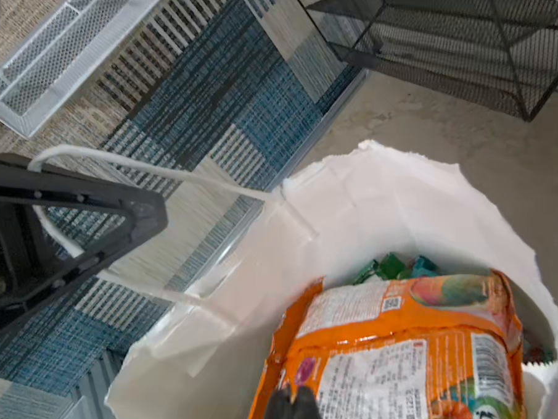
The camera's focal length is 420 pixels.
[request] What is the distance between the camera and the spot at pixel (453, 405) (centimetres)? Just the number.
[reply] 20.1
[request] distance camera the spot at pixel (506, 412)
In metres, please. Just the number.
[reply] 0.195
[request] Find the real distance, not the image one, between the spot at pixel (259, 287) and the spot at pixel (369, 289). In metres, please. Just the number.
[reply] 0.071
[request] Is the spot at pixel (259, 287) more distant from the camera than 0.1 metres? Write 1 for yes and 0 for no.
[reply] 1
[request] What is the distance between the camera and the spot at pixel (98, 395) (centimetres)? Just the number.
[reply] 72.8
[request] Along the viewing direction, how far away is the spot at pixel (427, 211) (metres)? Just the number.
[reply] 0.260
